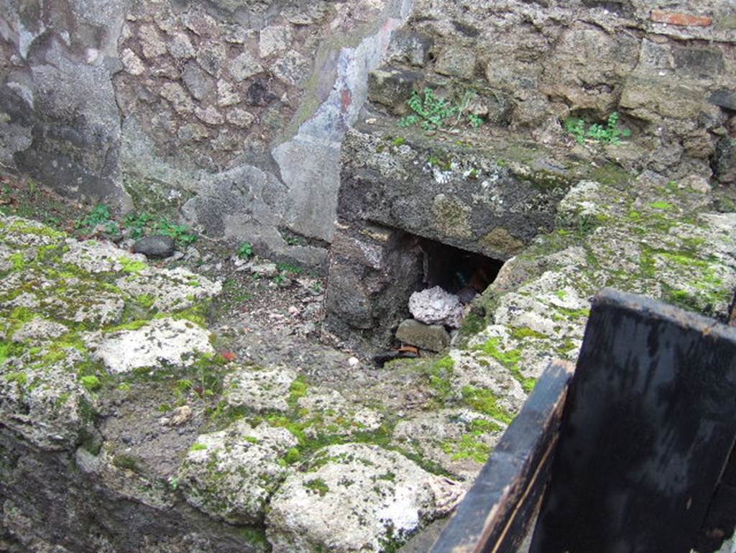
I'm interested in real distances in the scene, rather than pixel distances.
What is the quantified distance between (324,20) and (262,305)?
142 centimetres

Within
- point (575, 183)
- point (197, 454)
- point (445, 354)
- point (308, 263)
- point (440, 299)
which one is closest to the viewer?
point (197, 454)

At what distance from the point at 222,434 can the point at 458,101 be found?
2018 mm

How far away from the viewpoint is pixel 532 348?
7.01ft

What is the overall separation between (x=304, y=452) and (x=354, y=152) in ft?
5.86

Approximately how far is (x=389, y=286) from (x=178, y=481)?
76.9 inches

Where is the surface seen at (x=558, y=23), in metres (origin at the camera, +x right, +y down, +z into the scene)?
(0.76, -1.00, 3.19)

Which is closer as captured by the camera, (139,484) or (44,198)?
(139,484)

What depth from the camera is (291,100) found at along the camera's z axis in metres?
4.04

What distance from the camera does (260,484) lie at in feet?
5.47

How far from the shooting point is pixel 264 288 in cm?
417

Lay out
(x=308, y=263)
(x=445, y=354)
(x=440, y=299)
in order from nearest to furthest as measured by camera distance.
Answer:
1. (x=445, y=354)
2. (x=440, y=299)
3. (x=308, y=263)

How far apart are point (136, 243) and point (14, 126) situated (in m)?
1.14

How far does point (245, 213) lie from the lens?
4352mm

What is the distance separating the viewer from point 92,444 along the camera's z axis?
1.84 metres

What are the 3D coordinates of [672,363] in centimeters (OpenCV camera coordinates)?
(37, 11, 97)

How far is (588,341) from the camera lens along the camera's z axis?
1029 mm

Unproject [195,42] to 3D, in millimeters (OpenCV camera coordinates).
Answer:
(-889, -1201, 4129)

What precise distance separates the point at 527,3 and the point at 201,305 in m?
1.86

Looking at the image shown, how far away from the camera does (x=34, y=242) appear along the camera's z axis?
2.47 m

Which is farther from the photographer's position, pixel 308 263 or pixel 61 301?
pixel 308 263

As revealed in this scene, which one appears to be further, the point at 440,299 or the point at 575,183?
the point at 440,299

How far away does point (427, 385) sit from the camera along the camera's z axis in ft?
6.61
